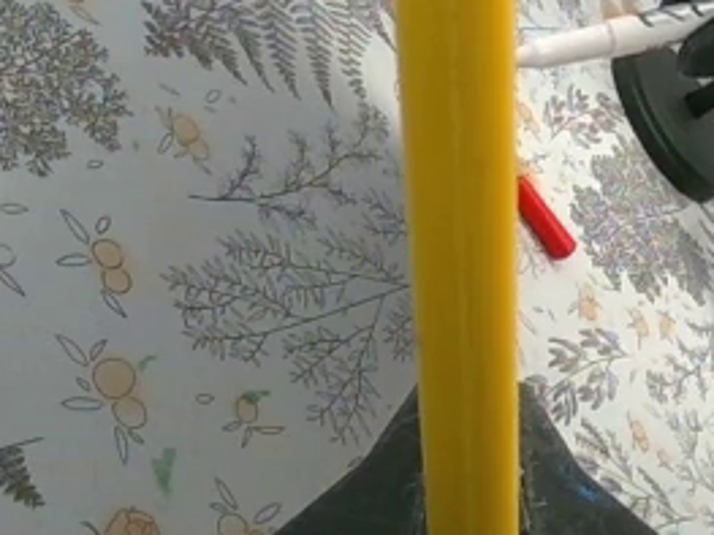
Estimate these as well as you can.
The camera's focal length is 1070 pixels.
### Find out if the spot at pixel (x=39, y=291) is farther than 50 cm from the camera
No

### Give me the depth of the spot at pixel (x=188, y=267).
~32.0 cm

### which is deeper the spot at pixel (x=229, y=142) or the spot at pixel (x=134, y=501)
The spot at pixel (x=229, y=142)

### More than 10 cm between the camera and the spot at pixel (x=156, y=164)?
Yes

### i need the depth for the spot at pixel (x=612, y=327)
~49.4 cm

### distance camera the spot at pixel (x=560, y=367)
~44.5 cm

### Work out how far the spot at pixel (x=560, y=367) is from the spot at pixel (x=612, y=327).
~6.2 cm

